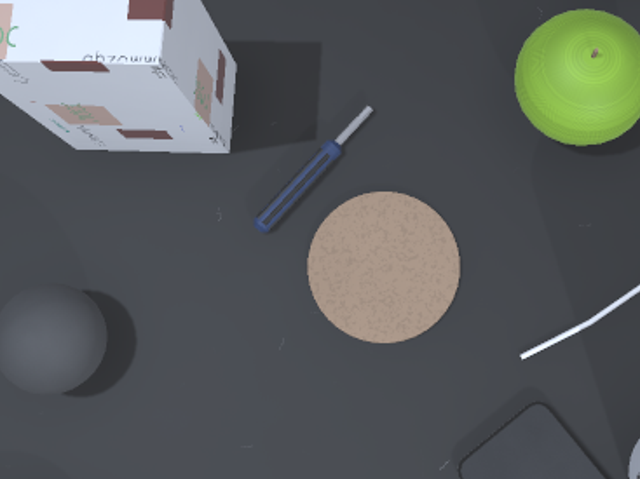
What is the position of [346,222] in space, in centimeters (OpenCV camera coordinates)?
(1.7, -1.2, 62.9)

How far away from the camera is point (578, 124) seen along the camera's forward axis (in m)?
0.568

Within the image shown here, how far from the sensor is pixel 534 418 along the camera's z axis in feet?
1.943

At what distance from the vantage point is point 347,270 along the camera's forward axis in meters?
0.623

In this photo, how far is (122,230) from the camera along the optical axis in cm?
64.7

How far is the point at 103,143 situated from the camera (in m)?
0.640

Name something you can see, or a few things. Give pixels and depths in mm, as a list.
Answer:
- coaster [384,267]: 621 mm

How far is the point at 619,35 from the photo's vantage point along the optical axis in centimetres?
56.0

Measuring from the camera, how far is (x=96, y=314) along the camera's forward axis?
0.599m

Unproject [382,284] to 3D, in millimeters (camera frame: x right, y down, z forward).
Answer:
(40, 28, 619)

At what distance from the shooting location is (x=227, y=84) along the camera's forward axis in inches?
24.90
